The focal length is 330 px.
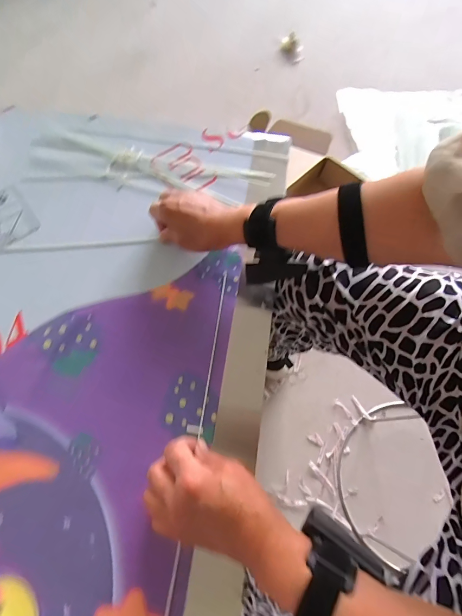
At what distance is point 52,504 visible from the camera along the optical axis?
0.327m

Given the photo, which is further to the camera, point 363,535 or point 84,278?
point 363,535

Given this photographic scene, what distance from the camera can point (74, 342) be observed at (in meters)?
0.390

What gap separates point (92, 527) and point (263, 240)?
0.334 metres

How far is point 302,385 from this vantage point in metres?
0.830

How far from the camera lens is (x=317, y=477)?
0.746 meters

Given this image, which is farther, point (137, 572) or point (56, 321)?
point (56, 321)

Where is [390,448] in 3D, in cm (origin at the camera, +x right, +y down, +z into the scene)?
(37.2, 32.7, 77.2)

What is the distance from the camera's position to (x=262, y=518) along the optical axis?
0.872 ft

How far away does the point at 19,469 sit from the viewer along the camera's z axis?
33.6 cm

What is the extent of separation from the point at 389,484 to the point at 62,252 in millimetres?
812

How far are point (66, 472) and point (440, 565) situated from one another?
375mm

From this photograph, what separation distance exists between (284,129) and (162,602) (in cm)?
119.4

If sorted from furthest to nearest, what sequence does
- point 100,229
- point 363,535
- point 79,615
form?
point 363,535 > point 100,229 > point 79,615

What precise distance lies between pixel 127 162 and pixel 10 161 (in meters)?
0.175

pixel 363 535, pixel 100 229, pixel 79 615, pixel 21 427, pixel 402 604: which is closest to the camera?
pixel 402 604

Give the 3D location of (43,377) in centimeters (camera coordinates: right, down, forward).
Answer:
(-21.3, 7.9, 37.4)

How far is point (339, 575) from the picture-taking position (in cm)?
24.0

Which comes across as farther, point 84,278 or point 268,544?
point 84,278

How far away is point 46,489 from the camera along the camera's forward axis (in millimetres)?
332

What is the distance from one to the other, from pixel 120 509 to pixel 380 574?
0.239m

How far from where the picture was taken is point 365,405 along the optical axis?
0.797 m

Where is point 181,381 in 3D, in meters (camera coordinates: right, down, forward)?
(-0.056, 0.083, 0.375)
